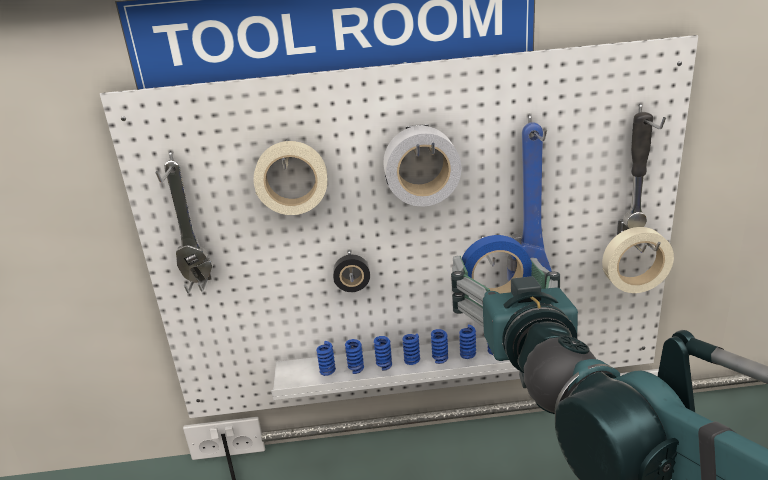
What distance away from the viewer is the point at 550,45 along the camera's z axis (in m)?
1.00

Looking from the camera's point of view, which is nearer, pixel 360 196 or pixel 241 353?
pixel 360 196

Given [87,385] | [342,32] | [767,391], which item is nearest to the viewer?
[342,32]

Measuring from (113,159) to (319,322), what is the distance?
0.43 meters

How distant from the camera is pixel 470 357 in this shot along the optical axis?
3.749 feet

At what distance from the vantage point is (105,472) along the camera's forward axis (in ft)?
4.28

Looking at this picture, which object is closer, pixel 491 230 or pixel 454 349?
pixel 491 230

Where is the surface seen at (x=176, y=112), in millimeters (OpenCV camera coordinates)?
(-310, -190, 972)

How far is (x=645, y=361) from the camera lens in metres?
1.26

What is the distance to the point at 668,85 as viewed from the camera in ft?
3.35

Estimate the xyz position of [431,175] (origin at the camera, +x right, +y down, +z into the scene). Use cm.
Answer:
(7.7, -10.4, 105.3)

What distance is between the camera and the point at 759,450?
0.53 meters

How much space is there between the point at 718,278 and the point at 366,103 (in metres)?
0.75

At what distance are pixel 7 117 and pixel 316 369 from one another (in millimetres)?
635

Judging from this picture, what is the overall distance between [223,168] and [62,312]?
407 mm

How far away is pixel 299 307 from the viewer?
114.2 centimetres

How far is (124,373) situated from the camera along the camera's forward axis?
1201mm

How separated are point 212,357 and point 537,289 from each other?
0.63 meters

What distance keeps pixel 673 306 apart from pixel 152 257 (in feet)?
3.13

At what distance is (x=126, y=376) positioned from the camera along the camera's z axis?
1.20m

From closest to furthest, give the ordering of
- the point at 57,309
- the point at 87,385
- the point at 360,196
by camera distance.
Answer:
the point at 360,196 → the point at 57,309 → the point at 87,385

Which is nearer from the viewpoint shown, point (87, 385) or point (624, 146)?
point (624, 146)

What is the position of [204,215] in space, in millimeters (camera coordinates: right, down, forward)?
(-289, -40, 1050)
